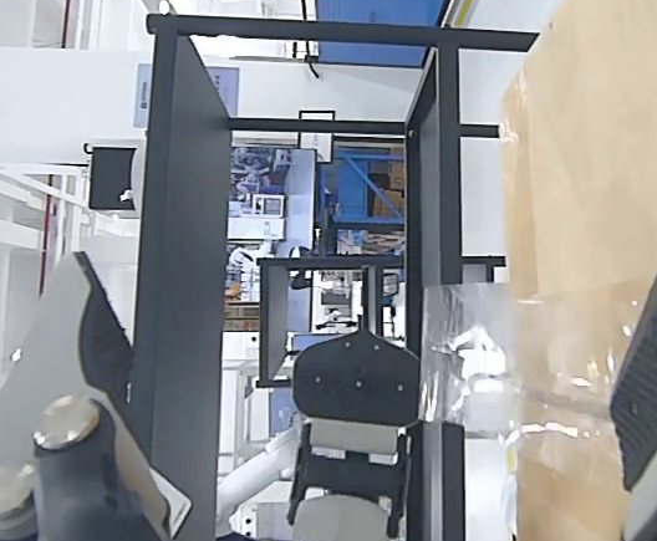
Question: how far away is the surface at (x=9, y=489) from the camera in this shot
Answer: 8.5cm

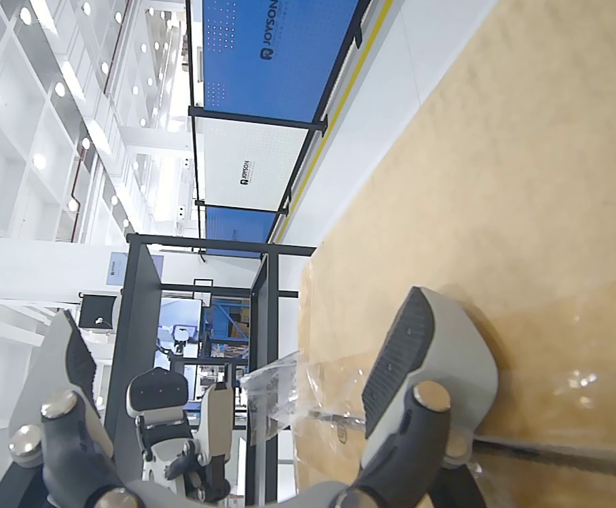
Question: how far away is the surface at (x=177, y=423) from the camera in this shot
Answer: 28.6cm

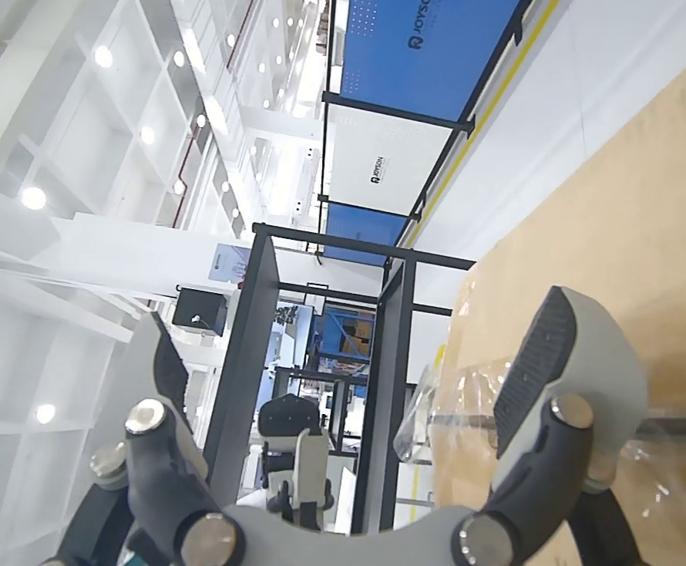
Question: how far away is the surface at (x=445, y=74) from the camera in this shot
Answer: 231.3cm

